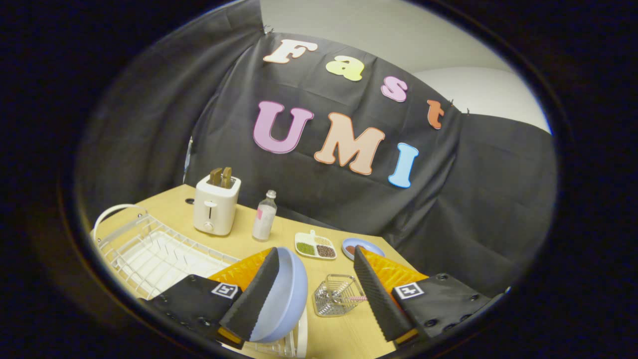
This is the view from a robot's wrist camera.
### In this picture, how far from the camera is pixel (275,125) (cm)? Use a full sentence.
In this image, the depth of pixel (275,125) is roughly 79.4 cm.

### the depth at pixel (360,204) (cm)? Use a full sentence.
The estimated depth of pixel (360,204) from the camera is 91.8 cm.

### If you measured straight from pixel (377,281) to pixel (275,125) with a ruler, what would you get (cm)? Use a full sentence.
In the real scene, pixel (377,281) and pixel (275,125) are separated by 88.6 cm, point to point.

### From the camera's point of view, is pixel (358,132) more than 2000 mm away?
no

